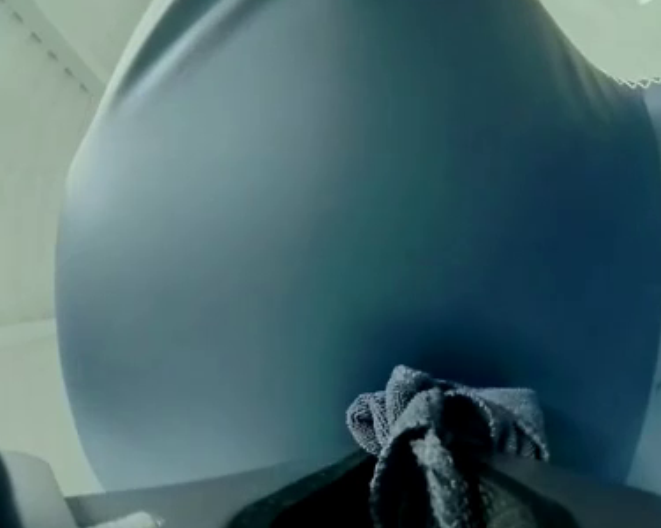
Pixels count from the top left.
(1) What's the straight distance from the spot at pixel (520, 300) over to the spot at pixel (586, 254)?
[a] 7.6 inches [b] 4.0 inches [c] 2.1 inches
Solution: c
(2) Estimate the camera's range to the spot at pixel (228, 315).
[a] 10.0 inches [b] 5.2 inches [c] 2.7 inches [d] 19.5 inches
Solution: b
(3) Give the depth of the spot at pixel (286, 363) relative to the camera.
[a] 1.9 inches [b] 3.1 inches [c] 4.9 inches [d] 7.9 inches
Solution: c
(4) Depth to the spot at pixel (586, 254), please.
[a] 6.3 inches [b] 4.2 inches
Solution: b
(5) depth from camera for the spot at pixel (520, 300)
[a] 7.6 inches [b] 4.3 inches
Solution: b
(6) Need depth of the spot at pixel (205, 286) from the camera.
[a] 8.7 inches [b] 5.3 inches
Solution: b
(7) Estimate the true distance between the spot at pixel (617, 234) and the spot at pixel (600, 322).
[a] 2.3 inches [b] 3.3 inches
Solution: a
